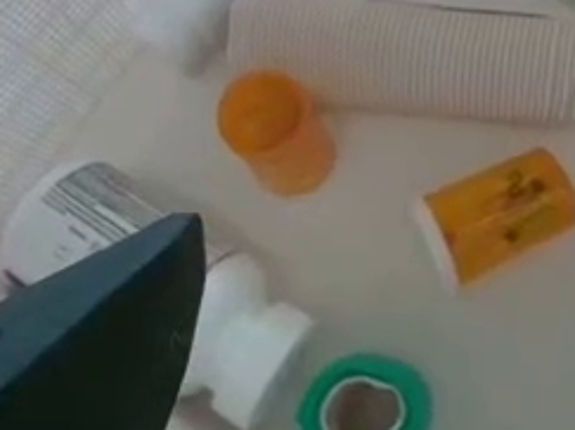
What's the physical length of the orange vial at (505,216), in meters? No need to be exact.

0.06 m.

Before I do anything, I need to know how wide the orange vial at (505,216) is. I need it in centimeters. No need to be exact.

About 4 cm.

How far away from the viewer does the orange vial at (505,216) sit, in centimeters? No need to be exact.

The depth is 34 cm.

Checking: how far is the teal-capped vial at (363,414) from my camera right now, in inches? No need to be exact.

The teal-capped vial at (363,414) sits about 13 in away.

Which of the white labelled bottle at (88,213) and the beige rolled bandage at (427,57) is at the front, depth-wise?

The white labelled bottle.

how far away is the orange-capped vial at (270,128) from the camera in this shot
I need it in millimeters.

It's about 345 mm away.

